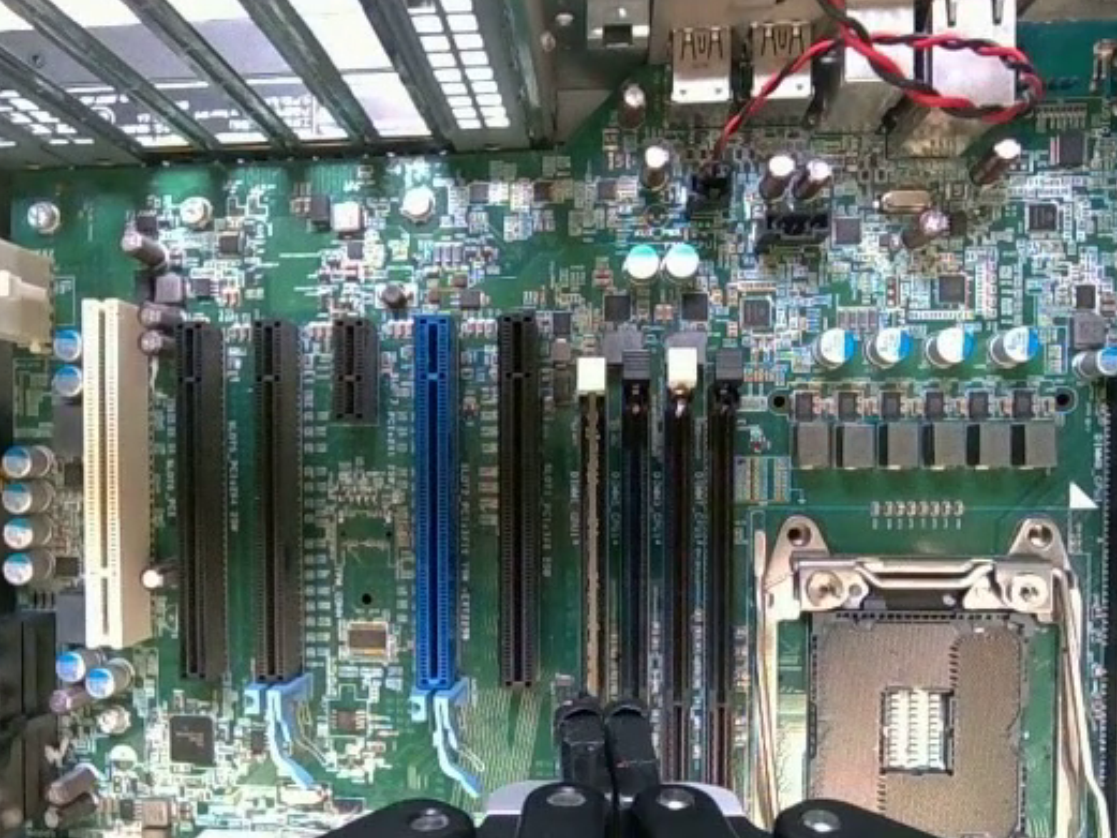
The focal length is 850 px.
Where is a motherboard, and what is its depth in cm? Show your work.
Pixel: (438, 451)
Endpoints: (13, 498), (1112, 455)
Span in pixels = √((1112 − 13)² + (498 − 455)²) = 1100 px
Real span ≈ 27.1 cm
Distance = focal length × real span ÷ span in pixels = 850 × 27.1 ÷ 1100 = 20.9 cm
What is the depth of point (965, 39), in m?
0.168
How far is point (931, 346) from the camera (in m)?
0.198
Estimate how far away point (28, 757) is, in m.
0.211
